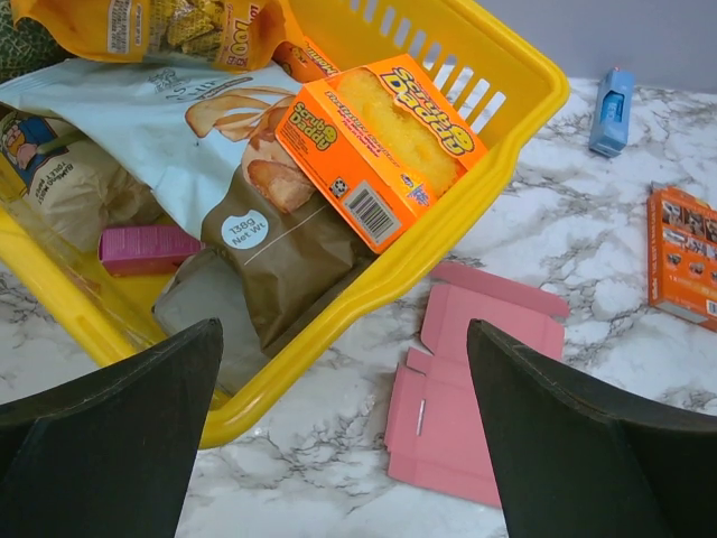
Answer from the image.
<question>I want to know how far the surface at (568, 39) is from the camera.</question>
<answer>632 mm</answer>
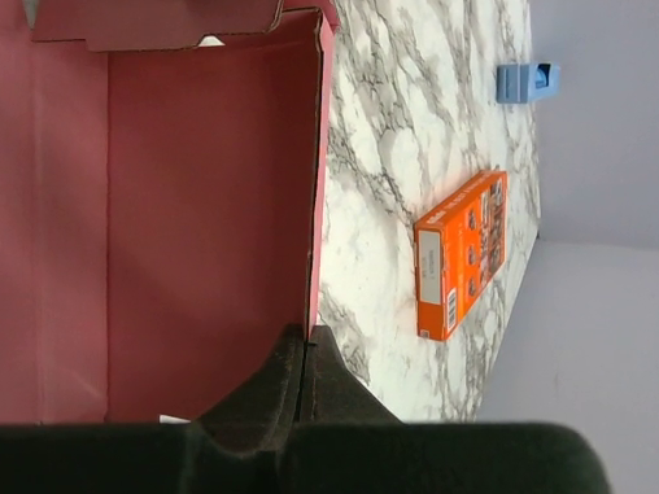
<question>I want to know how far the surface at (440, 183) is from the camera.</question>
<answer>423 mm</answer>
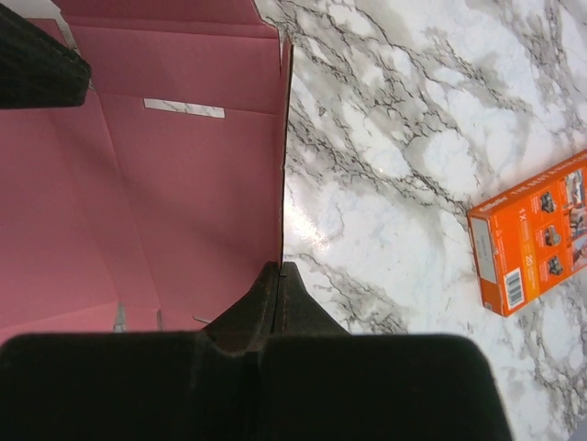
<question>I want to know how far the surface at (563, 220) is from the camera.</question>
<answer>313 mm</answer>
